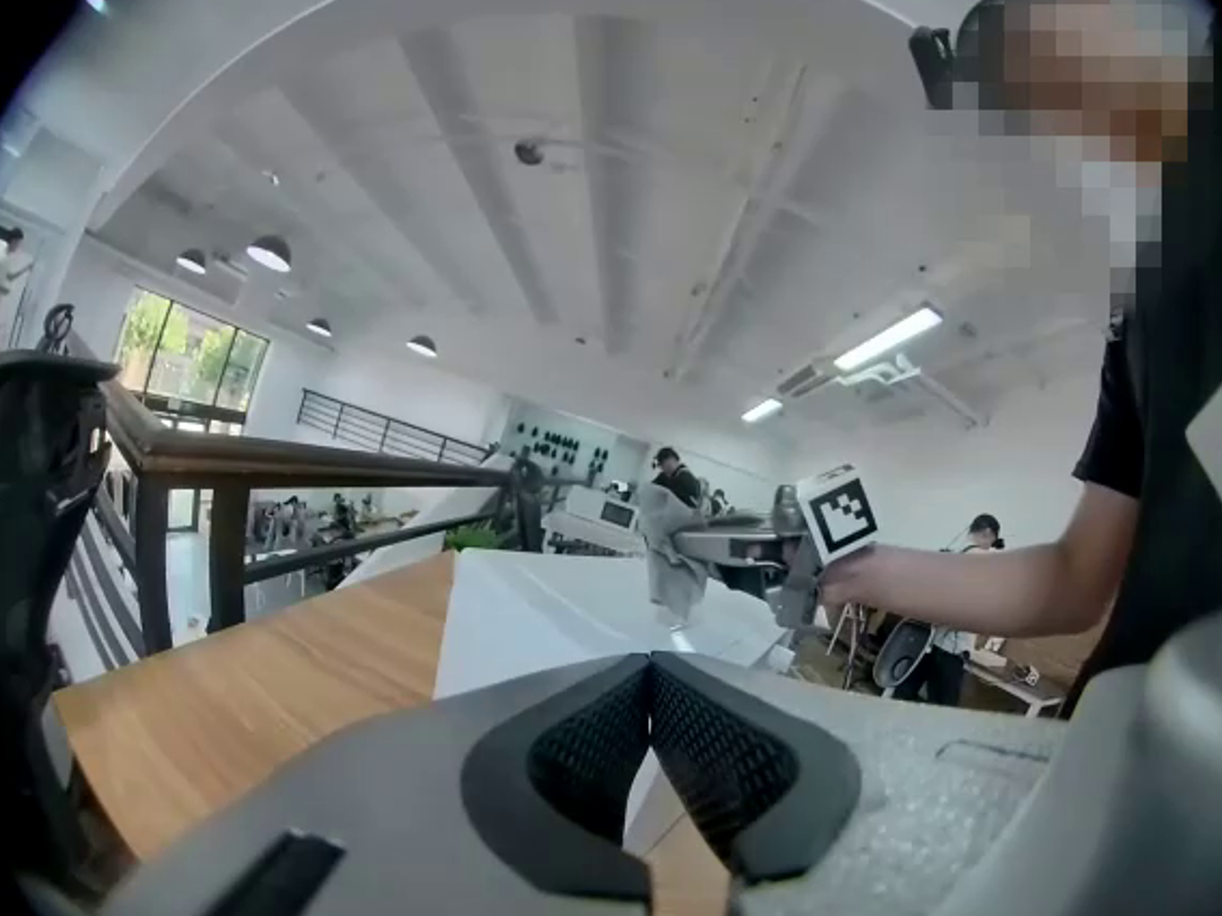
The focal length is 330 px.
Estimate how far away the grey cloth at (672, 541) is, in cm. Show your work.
True size ~ 13.4 cm
Opposite edges: (668, 490), (679, 617)
Size in pixels = sqrt((679 - 668)**2 + (617 - 490)**2) = 127 px
Depth = focal length * true size / size in pixels = 330 * 13.4 / 127 = 34.8 cm
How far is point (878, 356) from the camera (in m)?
2.424
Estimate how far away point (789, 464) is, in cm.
598.3
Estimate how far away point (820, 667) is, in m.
2.843
